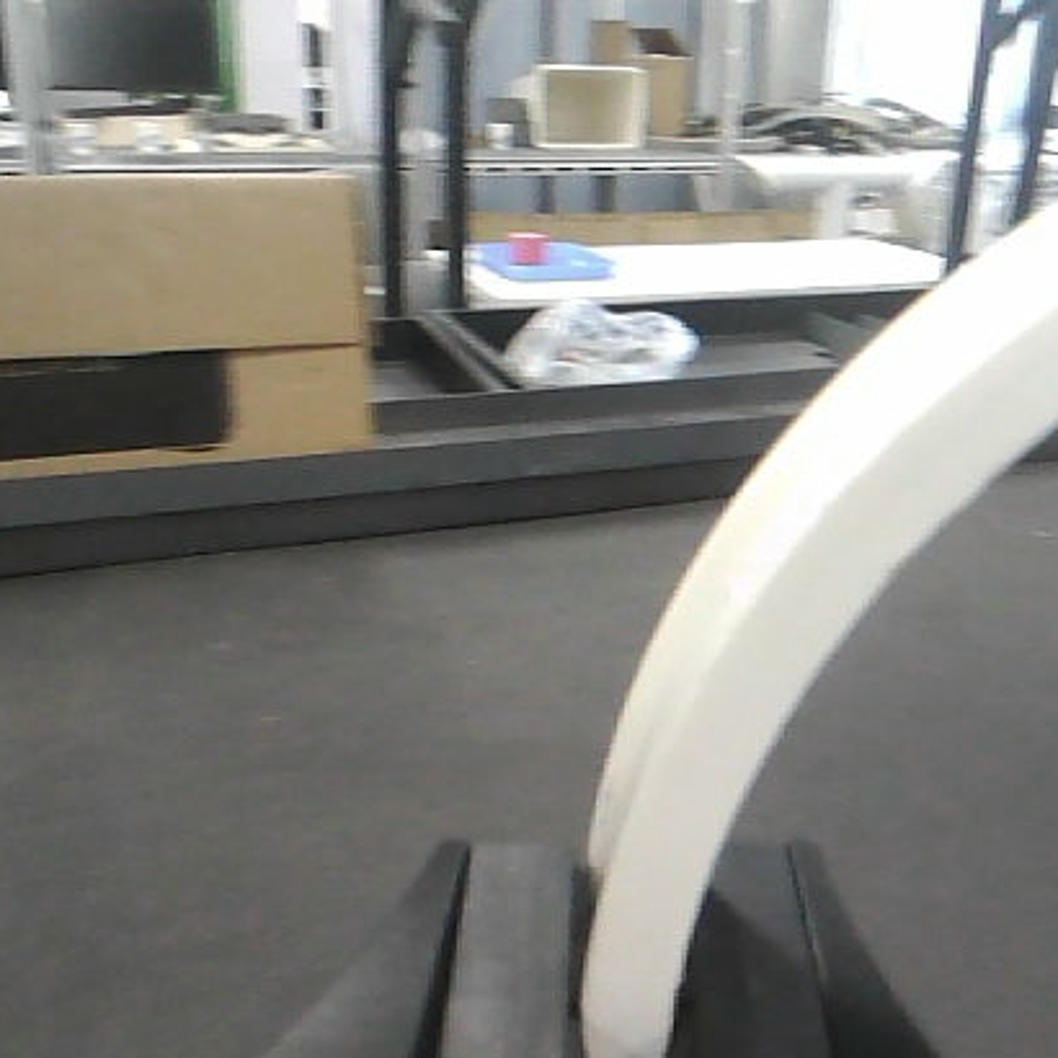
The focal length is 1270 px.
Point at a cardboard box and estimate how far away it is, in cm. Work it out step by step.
Position in the image: (16, 323)
Endpoints: (81, 177), (88, 471)
Apparent size = sqrt((88 - 81)^2 + (471 - 177)^2) = 294 px
Real size ≈ 20.5 cm
Distance from the camera = focal length * real size / apparent size = 1270 * 20.5 / 294 = 88.6 cm
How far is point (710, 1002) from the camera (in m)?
0.084
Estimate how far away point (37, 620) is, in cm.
88.3
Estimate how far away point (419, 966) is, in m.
0.087
